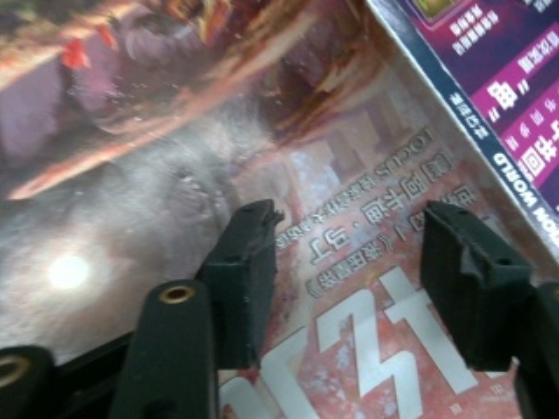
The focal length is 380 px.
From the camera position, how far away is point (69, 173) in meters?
0.120

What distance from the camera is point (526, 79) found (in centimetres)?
14.5

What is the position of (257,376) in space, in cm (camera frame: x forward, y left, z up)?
(10.7, 0.6, -4.7)

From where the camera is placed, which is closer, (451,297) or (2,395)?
(2,395)

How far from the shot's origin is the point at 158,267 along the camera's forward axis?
101 millimetres

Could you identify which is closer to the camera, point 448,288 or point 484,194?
point 448,288

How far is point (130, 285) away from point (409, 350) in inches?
3.29

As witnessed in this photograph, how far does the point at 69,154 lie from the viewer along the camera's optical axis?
0.398 feet

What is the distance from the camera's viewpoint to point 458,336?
0.257ft

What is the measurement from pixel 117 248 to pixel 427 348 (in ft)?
0.320

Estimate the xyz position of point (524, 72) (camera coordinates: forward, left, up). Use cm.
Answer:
(14.5, -10.0, 5.6)

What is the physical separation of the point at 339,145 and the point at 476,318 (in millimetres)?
64

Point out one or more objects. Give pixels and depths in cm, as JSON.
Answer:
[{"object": "reddish cover", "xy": [207, 131], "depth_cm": 12.8}]

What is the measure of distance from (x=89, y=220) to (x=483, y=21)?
0.543 feet

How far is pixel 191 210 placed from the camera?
113mm

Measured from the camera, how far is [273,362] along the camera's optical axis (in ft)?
0.362

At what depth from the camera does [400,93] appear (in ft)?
0.448

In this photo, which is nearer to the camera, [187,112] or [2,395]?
[2,395]
